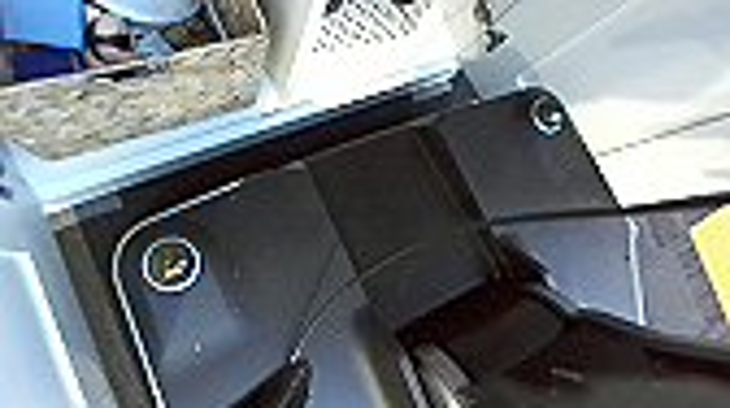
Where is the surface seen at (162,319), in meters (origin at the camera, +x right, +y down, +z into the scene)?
(-0.191, 0.102, 0.378)

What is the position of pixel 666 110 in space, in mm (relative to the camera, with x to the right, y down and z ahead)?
(444, -151, 559)

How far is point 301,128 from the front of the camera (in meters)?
0.737

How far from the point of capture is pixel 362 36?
701mm

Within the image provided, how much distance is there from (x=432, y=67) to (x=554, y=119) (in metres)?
0.292

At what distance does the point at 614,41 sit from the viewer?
0.563m

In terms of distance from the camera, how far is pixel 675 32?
504 mm

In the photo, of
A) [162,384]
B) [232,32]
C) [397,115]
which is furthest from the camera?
[397,115]

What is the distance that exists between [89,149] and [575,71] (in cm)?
74.2

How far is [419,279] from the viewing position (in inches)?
19.23

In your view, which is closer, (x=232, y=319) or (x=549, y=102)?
(x=232, y=319)

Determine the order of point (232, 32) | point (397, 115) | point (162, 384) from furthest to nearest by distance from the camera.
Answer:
point (397, 115)
point (232, 32)
point (162, 384)

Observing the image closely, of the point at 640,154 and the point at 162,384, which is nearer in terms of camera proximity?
the point at 162,384

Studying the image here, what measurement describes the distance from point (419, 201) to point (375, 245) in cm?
9.0

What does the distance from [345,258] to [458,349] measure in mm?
154

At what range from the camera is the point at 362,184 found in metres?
0.520

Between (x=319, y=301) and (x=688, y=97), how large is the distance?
0.567 meters

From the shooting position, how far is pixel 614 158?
2.165ft

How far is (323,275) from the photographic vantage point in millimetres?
433

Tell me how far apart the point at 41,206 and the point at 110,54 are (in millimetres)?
227

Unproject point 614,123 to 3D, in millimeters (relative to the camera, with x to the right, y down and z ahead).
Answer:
(413, -148, 628)

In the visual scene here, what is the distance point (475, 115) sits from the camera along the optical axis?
21.77 inches
